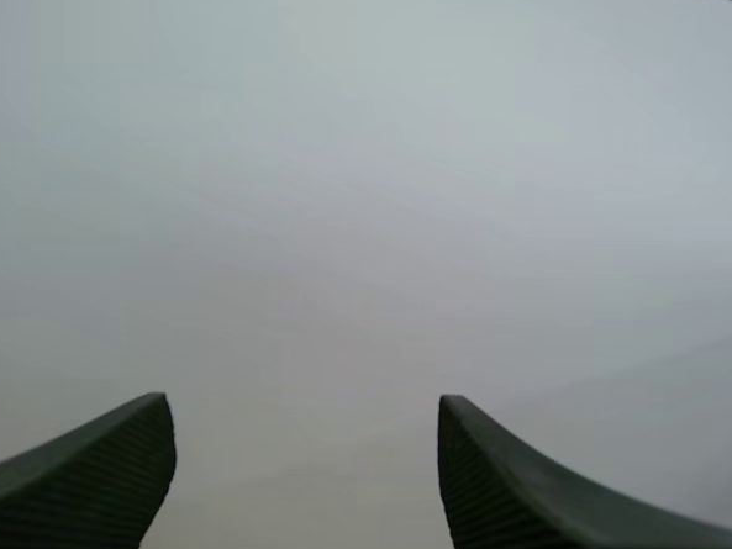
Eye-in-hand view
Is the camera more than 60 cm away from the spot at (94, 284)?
no
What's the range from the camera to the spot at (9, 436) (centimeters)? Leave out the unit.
48.1
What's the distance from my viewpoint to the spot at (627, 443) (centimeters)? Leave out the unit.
43.3
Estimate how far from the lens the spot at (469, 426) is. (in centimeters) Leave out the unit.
9.5
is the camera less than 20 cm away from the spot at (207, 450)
no
